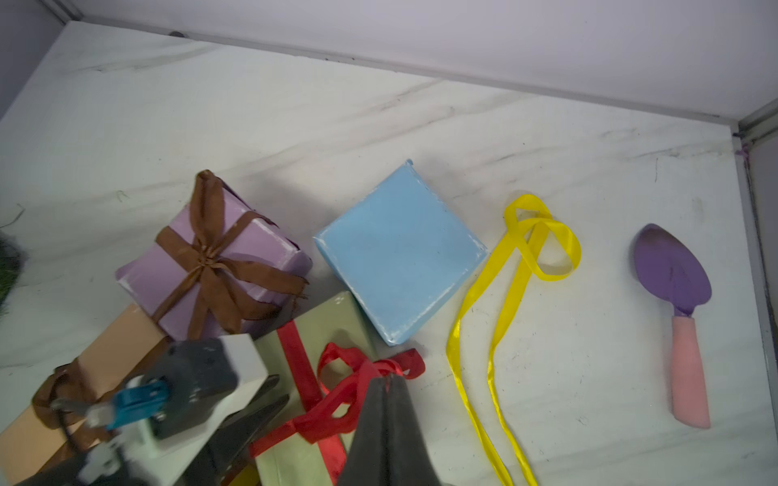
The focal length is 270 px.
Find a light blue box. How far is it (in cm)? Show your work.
Location: (400, 253)
Endpoints: (359, 201), (443, 304)
Apparent size = √((443 - 359)² + (304 - 201)²) = 133 px
Real size ≈ 13.1 cm
Depth = focal length × real size / apparent size = 270 × 13.1 / 133 = 26.6 cm
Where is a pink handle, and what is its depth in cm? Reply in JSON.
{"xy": [690, 373], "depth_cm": 28.5}
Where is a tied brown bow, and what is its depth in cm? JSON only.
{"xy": [206, 256], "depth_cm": 27.4}
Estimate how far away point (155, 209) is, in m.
0.39
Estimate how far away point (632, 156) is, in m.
0.39
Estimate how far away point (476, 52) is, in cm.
42.2
